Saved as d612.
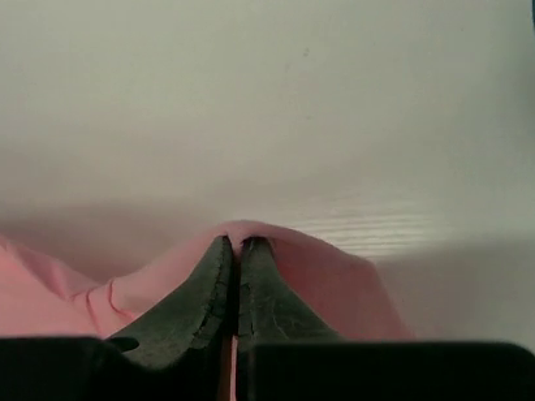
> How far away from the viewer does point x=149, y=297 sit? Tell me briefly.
Somewhere near 29.6 centimeters.
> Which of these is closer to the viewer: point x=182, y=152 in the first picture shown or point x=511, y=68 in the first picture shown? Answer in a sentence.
The nearer one is point x=511, y=68 in the first picture shown.
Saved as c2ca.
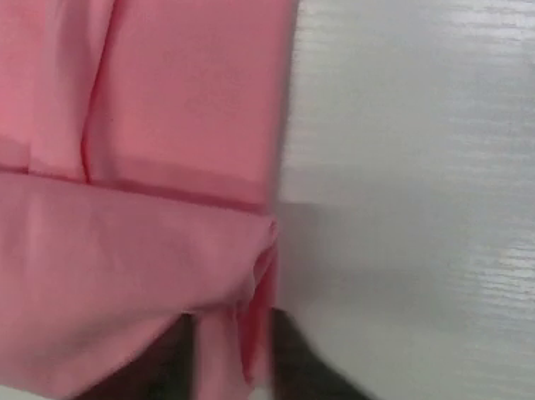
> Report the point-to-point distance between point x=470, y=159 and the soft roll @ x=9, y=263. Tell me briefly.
Looks like 14.3 centimeters.
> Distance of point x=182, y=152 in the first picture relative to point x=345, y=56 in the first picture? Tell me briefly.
Just about 15.3 centimeters.
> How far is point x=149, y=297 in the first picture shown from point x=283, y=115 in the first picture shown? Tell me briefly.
Approximately 16.8 centimeters.
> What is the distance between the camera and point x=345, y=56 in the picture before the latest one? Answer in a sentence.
It's 36.4 centimeters away.
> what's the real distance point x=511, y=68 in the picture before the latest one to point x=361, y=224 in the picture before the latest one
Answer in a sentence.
My estimate is 13.4 centimeters.
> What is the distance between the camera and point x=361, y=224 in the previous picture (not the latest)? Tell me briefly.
Roughly 34.9 centimeters from the viewpoint.
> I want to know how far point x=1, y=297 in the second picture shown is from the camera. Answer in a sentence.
It's 17.5 centimeters away.
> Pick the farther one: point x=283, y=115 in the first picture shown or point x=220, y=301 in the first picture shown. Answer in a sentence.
That would be point x=283, y=115 in the first picture shown.
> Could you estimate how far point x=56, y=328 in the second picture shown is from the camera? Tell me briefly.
Maybe 17.5 centimeters.
